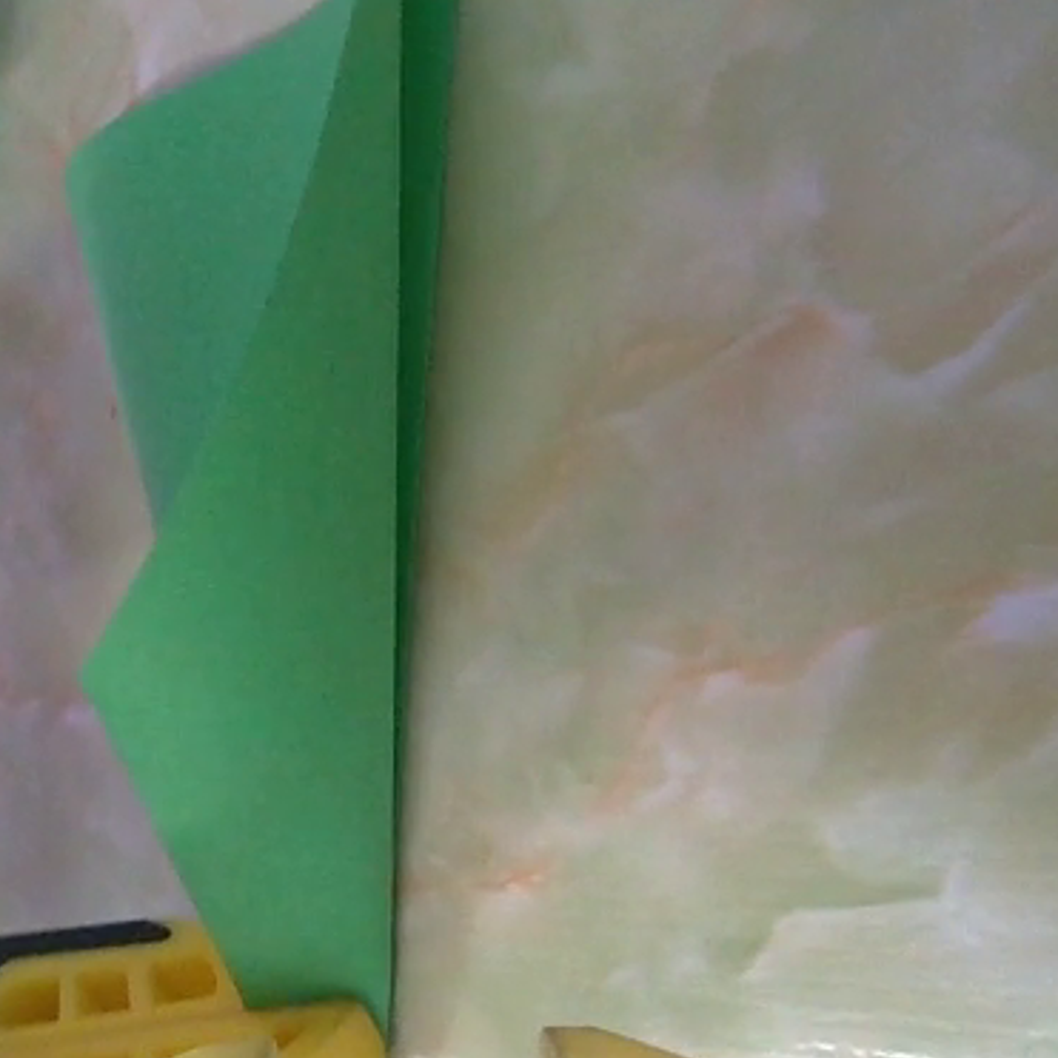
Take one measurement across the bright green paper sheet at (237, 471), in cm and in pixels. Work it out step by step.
Actual span ≈ 12.2 cm
Edge pixels: (208, 928), (266, 43)
Span in pixels = √((266 - 208)² + (928 - 43)²) = 887 px
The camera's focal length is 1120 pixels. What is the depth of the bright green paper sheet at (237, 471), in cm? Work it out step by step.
Depth = focal length · actual span / span in pixels = 1120 · 12.2 / 887 = 15.4 cm
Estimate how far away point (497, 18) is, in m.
0.129
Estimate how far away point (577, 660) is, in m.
0.140
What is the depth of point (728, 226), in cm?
11.5
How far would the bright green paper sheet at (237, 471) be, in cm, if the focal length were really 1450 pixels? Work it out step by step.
Depth = focal length · actual span / span in pixels = 1450 · 12.2 / 887 = 19.9 cm
